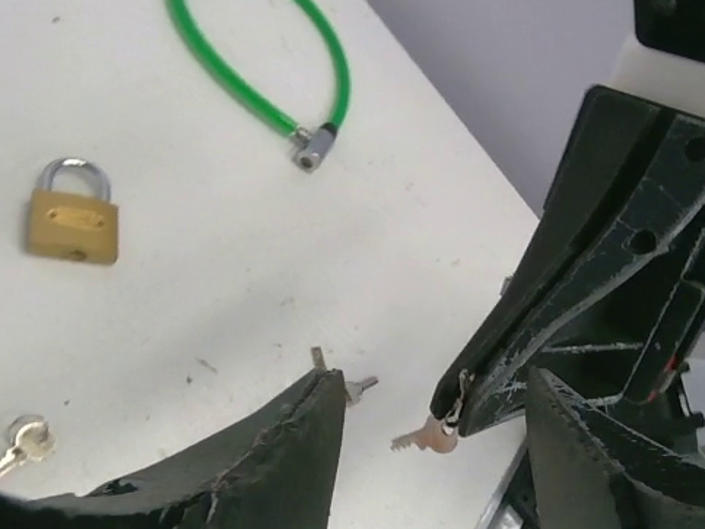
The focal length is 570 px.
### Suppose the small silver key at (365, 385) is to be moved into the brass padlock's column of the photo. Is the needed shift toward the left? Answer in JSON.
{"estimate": "yes"}

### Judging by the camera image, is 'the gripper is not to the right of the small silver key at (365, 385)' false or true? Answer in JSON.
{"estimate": "false"}

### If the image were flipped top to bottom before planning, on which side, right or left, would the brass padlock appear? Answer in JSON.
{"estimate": "left"}

